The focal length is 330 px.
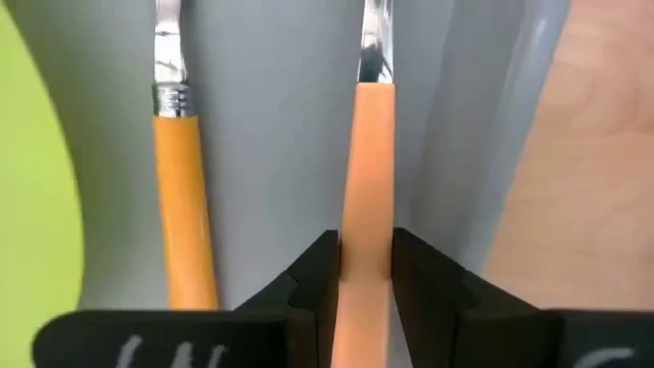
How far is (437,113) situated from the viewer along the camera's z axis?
10.1 cm

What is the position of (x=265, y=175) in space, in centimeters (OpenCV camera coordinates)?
(-2.1, -0.3, 11.1)

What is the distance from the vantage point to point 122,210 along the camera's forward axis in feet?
0.39

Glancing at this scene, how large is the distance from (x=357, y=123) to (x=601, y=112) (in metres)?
0.08

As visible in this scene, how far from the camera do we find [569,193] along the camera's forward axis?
0.372 ft

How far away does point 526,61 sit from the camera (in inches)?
3.70

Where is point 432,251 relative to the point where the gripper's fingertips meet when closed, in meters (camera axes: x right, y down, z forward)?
(0.016, -0.001, -0.024)

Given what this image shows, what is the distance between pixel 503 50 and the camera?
3.66 inches

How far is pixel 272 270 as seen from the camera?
124 millimetres

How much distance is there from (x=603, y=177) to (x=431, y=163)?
61 mm

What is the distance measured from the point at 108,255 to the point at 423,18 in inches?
5.42

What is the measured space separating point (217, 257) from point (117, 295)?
5.0 centimetres

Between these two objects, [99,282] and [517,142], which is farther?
[99,282]

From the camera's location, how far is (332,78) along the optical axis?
0.10 m

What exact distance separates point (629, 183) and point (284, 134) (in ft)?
0.39

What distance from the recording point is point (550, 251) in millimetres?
122

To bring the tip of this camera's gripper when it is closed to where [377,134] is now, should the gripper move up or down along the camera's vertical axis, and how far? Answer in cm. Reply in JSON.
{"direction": "up", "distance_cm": 3.3}

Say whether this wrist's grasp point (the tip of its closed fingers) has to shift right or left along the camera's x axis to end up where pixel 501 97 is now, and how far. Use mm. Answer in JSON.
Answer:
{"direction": "right", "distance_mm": 41}

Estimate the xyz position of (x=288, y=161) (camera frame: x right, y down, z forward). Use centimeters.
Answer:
(-1.3, -0.8, 10.9)

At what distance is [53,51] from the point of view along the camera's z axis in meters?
0.10

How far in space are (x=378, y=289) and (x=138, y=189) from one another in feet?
0.29

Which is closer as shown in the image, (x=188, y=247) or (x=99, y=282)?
(x=188, y=247)

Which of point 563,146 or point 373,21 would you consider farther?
point 563,146

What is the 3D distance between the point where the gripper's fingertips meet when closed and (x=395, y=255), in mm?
19

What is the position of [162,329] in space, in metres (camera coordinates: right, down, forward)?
(-0.018, 0.015, 0.035)
